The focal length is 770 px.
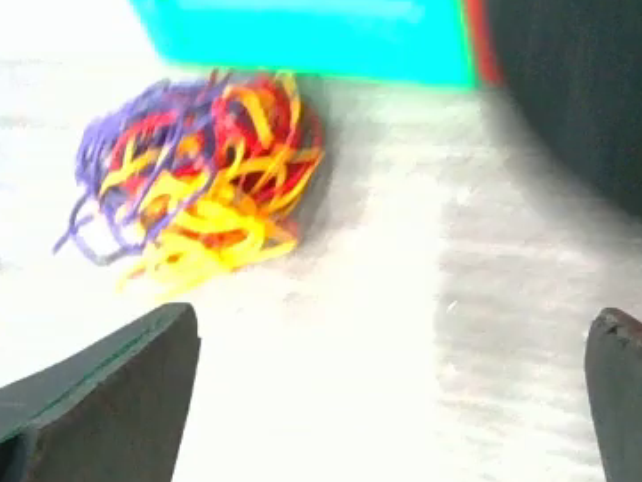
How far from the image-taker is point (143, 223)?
0.813ft

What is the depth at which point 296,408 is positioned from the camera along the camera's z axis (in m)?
0.274

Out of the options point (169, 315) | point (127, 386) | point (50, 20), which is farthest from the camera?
point (50, 20)

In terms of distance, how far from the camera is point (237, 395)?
0.288 m

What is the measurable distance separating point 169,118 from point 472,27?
0.331 feet

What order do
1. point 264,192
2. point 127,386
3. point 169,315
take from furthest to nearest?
point 264,192 > point 169,315 > point 127,386

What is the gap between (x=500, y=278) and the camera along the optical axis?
0.778ft

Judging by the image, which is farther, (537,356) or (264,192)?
(264,192)

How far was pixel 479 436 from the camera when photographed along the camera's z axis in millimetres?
238

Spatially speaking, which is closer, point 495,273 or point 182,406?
point 182,406

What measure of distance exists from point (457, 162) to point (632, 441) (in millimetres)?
142

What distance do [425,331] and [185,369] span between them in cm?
11.8

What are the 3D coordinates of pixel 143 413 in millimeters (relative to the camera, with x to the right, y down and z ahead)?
(-27, 27, 123)

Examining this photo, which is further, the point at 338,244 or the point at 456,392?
the point at 338,244

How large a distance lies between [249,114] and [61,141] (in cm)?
13.3

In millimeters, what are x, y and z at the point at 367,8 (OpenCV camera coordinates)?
(13, -66, 216)

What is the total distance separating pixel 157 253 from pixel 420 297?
85 mm

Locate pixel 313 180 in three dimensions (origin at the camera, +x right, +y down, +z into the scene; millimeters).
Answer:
(-2, -21, 275)

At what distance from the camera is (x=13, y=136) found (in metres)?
0.360

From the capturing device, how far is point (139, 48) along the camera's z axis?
278 mm

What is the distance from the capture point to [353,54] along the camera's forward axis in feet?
0.754

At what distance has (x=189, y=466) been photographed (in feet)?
0.977

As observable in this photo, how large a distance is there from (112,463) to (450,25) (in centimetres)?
14.2
